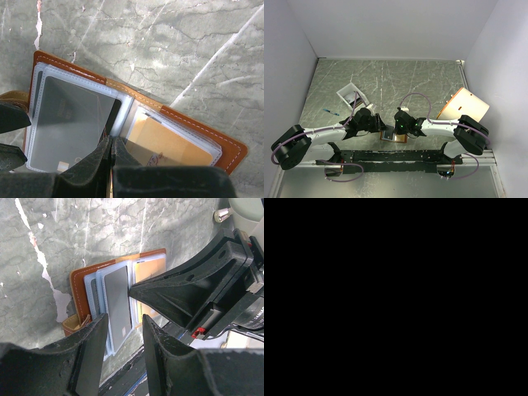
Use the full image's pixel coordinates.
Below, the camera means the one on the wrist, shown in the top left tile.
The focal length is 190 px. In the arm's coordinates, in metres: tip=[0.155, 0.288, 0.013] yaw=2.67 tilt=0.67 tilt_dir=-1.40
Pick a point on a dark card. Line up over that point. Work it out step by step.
Dark card: pixel (70, 125)
Where the gripper would land: (118, 135)
Error right in the image ≈ -0.031 m
Error up in the image ≈ 0.011 m
Image right, in the arm's axes = (cos(yaw), sin(yaw)) = (cos(2.67), sin(2.67)) = (-0.891, 0.454)
Image up, in the arm's axes = (-sin(yaw), cos(yaw)) = (-0.454, -0.891)
Move = error right × image right + error up × image up = -0.031 × (-0.891, 0.454) + 0.011 × (-0.454, -0.891) = (0.023, -0.024) m
New position = tip + move = (0.155, 0.288) + (0.023, -0.024) = (0.178, 0.264) m
Distance to move = √(0.023² + (-0.024)²) = 0.033 m
Lined up before the move (within 0.02 m)? 0.033 ≥ 0.02, so no
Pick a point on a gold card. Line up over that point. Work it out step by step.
Gold card: pixel (170, 145)
Where the gripper would land: (118, 135)
Error right in the image ≈ 0.043 m
Error up in the image ≈ 0.008 m (measured parallel to the ground, though from here the point appears below the landing spot)
Image right, in the arm's axes = (cos(yaw), sin(yaw)) = (cos(2.67), sin(2.67)) = (-0.891, 0.454)
Image up, in the arm's axes = (-sin(yaw), cos(yaw)) = (-0.454, -0.891)
Move = error right × image right + error up × image up = 0.043 × (-0.891, 0.454) + 0.008 × (-0.454, -0.891) = (-0.042, 0.012) m
New position = tip + move = (0.155, 0.288) + (-0.042, 0.012) = (0.113, 0.300) m
Distance to move = √((-0.042)² + 0.012²) = 0.044 m
Lined up before the move (within 0.02 m)? 0.044 ≥ 0.02, so no
